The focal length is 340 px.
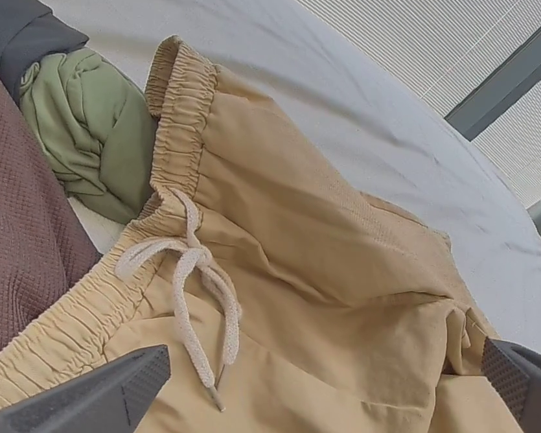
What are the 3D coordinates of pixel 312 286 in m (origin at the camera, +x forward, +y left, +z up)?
(0.235, -0.029, -0.049)

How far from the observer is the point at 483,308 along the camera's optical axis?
0.42 meters

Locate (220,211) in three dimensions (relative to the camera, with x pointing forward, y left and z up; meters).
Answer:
(0.212, 0.031, 0.003)

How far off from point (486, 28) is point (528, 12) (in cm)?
19.9

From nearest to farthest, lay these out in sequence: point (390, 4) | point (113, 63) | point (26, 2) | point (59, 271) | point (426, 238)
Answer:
point (59, 271) < point (26, 2) < point (113, 63) < point (426, 238) < point (390, 4)

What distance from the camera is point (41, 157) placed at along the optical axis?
178mm

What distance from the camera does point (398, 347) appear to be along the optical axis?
22.6 cm

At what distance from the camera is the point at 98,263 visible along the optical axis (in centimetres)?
17.0

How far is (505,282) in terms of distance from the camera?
53.7cm

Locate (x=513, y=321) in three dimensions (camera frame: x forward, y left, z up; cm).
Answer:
(46.5, -39.6, -18.6)

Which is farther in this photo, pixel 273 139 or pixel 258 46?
pixel 258 46

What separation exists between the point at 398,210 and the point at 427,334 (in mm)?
237

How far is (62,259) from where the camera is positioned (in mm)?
167

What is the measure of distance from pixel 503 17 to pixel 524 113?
0.43 m

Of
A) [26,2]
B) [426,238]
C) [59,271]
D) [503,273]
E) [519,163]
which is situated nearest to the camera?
[59,271]

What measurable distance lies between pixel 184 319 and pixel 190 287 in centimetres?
2.3

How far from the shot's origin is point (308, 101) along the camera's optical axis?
1.552 ft

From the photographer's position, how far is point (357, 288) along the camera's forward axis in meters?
0.23

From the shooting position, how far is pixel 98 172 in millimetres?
202

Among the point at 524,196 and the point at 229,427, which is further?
the point at 524,196

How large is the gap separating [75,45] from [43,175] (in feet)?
0.37

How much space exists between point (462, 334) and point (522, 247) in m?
0.76

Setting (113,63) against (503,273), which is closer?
(113,63)
